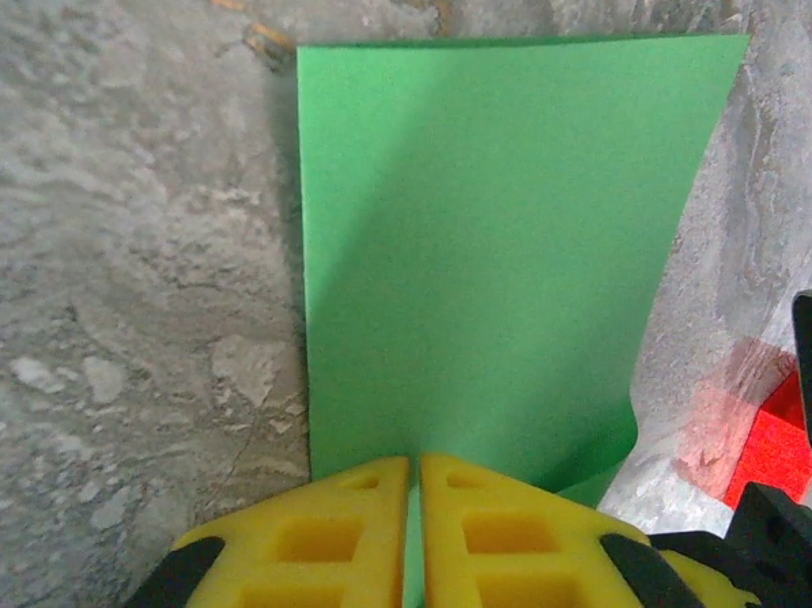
finger-to-green sheet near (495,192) gap (inches) ... 2.0
